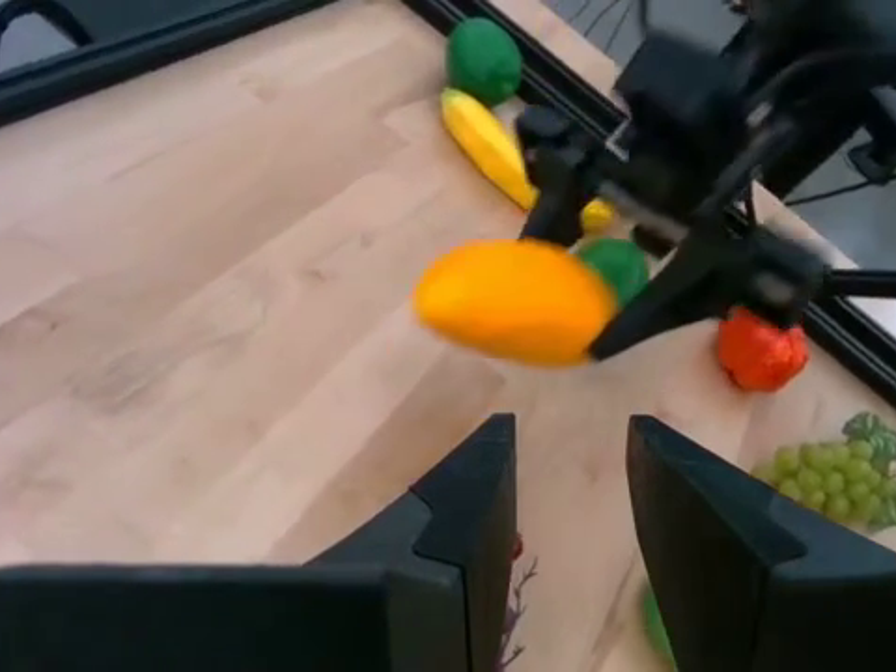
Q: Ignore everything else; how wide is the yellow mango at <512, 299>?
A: 54 millimetres
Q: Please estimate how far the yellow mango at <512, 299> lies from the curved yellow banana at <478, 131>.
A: 303 millimetres
